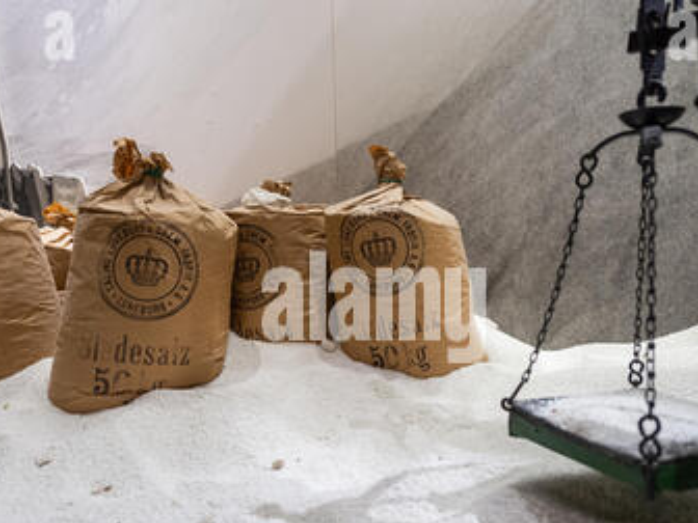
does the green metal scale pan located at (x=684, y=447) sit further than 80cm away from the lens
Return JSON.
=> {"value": true}
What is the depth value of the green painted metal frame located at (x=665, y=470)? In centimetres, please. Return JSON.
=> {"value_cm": 120.0}
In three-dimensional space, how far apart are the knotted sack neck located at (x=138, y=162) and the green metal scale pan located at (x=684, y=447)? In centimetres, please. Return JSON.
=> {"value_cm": 164.5}
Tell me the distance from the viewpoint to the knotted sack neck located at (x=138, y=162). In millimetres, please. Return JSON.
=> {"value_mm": 2049}
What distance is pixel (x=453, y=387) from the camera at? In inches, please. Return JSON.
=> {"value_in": 85.6}
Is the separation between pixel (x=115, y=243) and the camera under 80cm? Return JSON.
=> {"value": false}
